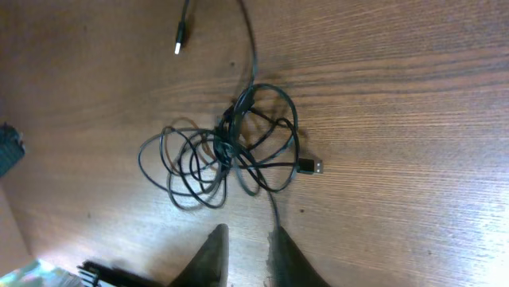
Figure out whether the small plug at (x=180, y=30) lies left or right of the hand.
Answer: left
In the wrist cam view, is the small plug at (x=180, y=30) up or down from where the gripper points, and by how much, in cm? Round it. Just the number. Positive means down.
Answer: -7
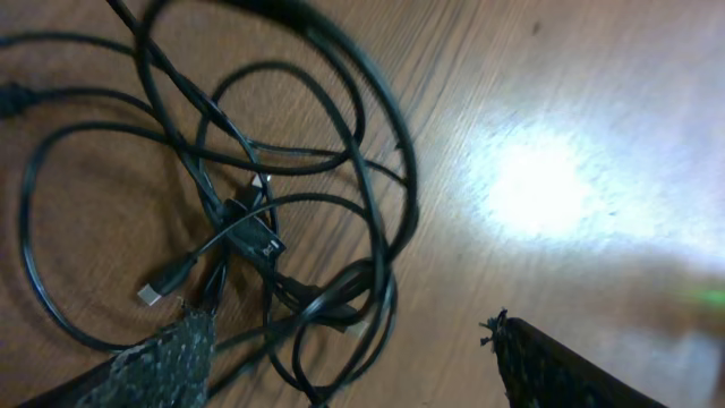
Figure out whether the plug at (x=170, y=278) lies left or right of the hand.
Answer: left
